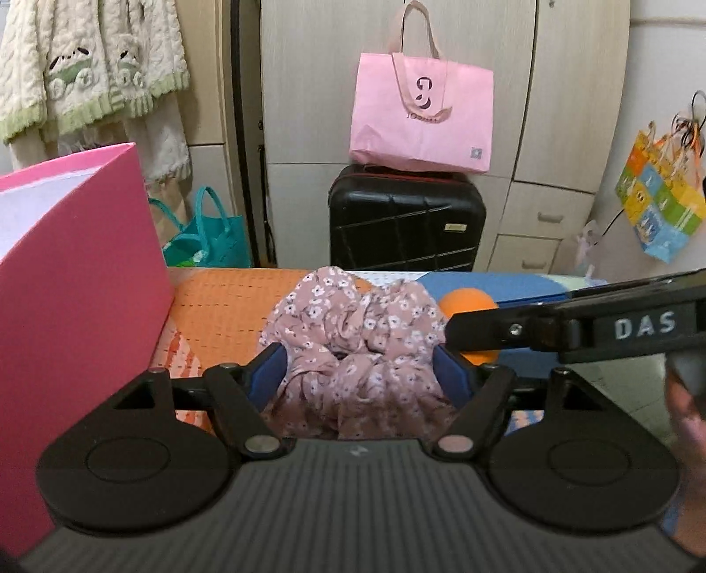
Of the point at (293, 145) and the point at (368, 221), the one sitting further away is the point at (293, 145).
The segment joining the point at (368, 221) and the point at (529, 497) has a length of six hundred seventy-seven millimetres.
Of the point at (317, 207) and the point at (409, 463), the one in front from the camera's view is the point at (409, 463).
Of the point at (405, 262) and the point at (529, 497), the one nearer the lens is the point at (529, 497).
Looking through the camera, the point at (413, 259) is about seven hundred thirty-nine millimetres away.
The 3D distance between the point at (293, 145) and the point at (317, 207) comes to one hundred ninety-three millimetres.
